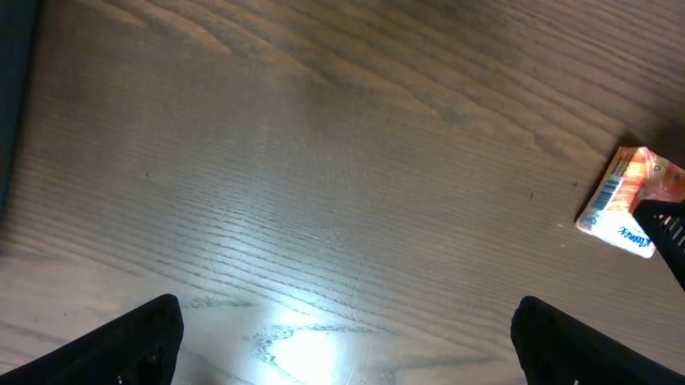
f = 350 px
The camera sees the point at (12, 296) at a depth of 26.5 centimeters.
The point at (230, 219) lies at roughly 26.8 centimeters from the camera.
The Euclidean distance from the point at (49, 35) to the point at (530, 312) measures 32.3 centimeters.
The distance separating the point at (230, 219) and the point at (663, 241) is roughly 30.3 centimeters.
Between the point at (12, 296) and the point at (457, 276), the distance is 35.1 centimeters.
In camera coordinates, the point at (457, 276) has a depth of 29.0 centimeters.
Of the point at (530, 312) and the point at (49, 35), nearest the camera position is the point at (530, 312).
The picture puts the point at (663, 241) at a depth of 22.9 centimeters.
